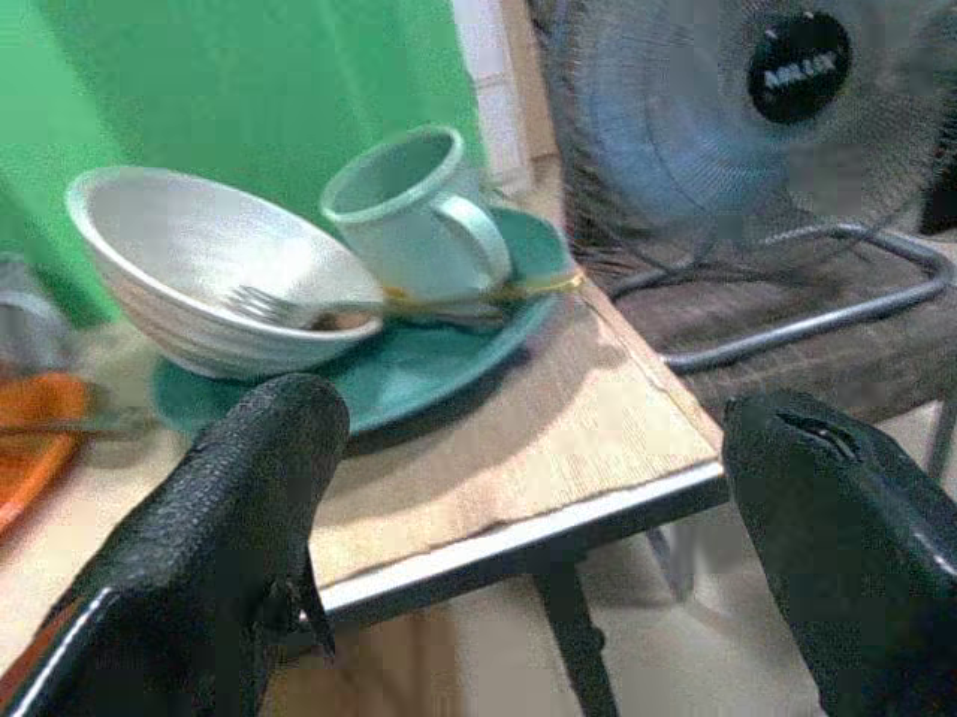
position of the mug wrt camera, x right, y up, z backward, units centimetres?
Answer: -3.6, 7.2, -28.6
